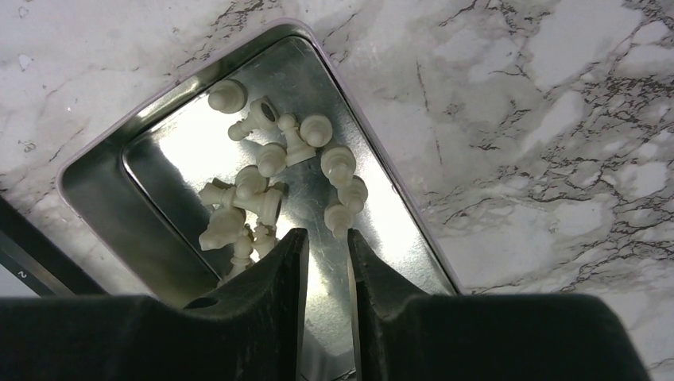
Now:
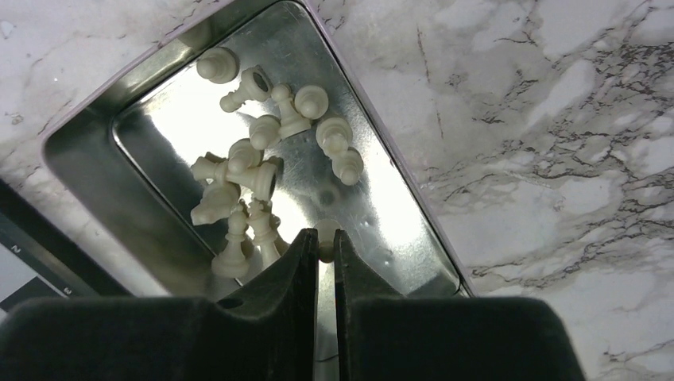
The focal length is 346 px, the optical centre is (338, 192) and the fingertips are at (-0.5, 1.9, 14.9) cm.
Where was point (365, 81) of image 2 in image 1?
[367, 110]
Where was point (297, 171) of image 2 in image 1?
[301, 197]
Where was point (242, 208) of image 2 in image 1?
[248, 232]
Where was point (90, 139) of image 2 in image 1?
[102, 166]
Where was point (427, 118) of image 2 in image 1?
[426, 145]
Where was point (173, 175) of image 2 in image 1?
[181, 201]
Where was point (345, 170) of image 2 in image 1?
[351, 199]
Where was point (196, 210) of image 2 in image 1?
[204, 236]
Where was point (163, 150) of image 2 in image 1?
[171, 176]
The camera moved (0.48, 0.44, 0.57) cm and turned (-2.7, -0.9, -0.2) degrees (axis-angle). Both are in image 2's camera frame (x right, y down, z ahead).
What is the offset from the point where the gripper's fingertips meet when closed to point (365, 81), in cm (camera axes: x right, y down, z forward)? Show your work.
Match in image 1: (367, 110)
Lens distortion: small
Without the rotation = (367, 110) rotated by (2.7, 0.9, 0.2) degrees = (373, 93)
Parallax in y = 93 − 81 = 12 px
Pixels from centre = 93 − 192 = -99 px
Depth = (focal length × move down − pixels from centre × move ahead) / parallax = (346 × 0.44 − (-99) × 0.57) / 12 = (152.24 − (-56.43)) / 12 = 208.67 / 12 = 17.4 cm
Right of the camera = (x − centre x) × depth / focal length = (365 − 338) × 17.4 / 346 = 1.4 cm
Down from the camera = (y − centre y) × depth / focal length = (81 − 192) × 17.4 / 346 = -5.6 cm
Offset = (right, down, depth) − fingertips = (1.4, -5.6, 17.4) − (-0.5, 1.9, 14.9) = (1.9, -7.5, 2.5) cm
Is that point where the fingertips would close? no
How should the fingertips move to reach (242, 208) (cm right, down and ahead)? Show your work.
Match in image 1: (248, 232)
Lens distortion: small
Without the rotation = (248, 232) rotated by (2.7, 0.9, 0.2) degrees = (254, 215)
Parallax in x = 254 − 242 = 12 px
Pixels from centre = 254 − 338 = -84 px
Depth = (focal length × move right − pixels from centre × move ahead) / parallax = (346 × 0.48 − (-84) × 0.57) / 12 = (166.08 − (-47.88)) / 12 = 213.96 / 12 = 17.8 cm
Right of the camera = (x − centre x) × depth / focal length = (242 − 338) × 17.8 / 346 = -4.9 cm
Down from the camera = (y − centre y) × depth / focal length = (208 − 192) × 17.8 / 346 = 0.8 cm
Offset = (right, down, depth) − fingertips = (-4.9, 0.8, 17.8) − (-0.5, 1.9, 14.9) = (-4.4, -1.1, 2.9) cm
Is that point where the fingertips would close? no
